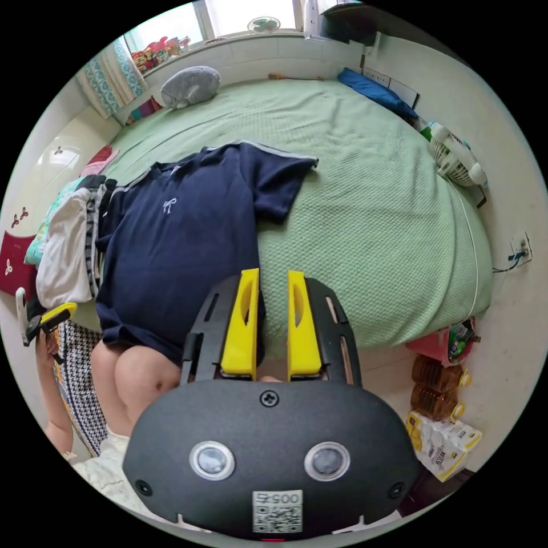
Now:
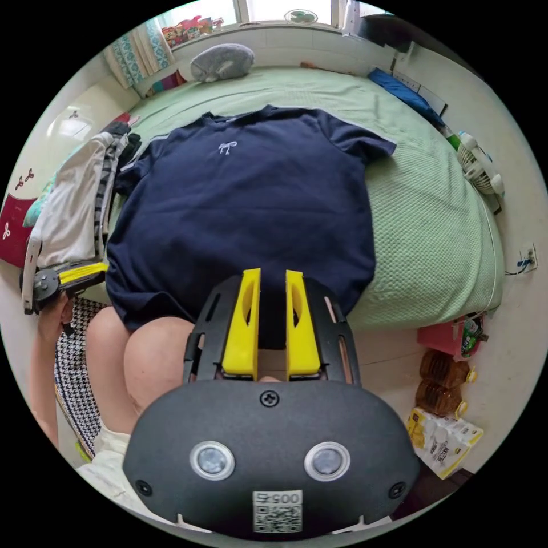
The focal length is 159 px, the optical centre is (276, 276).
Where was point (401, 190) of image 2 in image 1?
[343, 214]
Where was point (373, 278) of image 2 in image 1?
hidden
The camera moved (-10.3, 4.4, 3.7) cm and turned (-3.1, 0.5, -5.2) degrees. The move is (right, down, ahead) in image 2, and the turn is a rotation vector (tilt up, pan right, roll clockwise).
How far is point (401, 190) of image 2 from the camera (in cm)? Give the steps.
Same point in image 1: (343, 214)
Lens distortion: too large to triangulate
Estimated depth ≈ 21.4 cm
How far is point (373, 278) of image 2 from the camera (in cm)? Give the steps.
Same point in image 1: hidden, so can't triangulate
Estimated depth ≈ 18.9 cm
